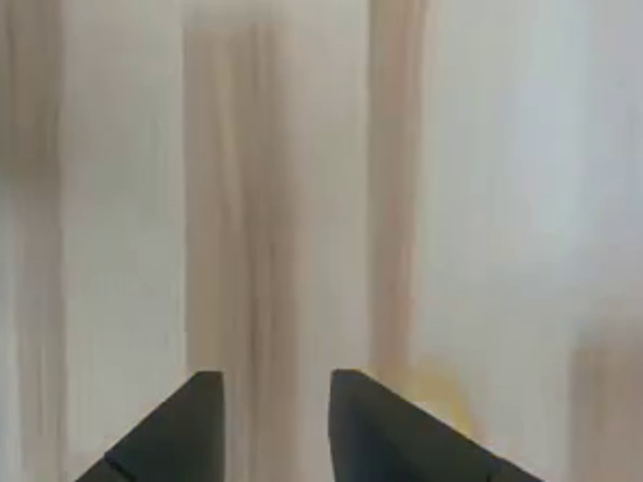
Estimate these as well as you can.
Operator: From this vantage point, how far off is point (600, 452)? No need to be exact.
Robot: roughly 6in
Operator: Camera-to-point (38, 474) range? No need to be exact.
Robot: roughly 7in
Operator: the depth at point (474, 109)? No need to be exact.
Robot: roughly 6in
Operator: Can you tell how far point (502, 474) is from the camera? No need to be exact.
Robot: roughly 3in
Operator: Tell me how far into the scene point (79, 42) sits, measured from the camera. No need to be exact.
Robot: roughly 7in
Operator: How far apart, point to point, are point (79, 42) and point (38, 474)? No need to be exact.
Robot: roughly 4in
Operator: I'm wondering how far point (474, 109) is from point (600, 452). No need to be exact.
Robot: roughly 3in
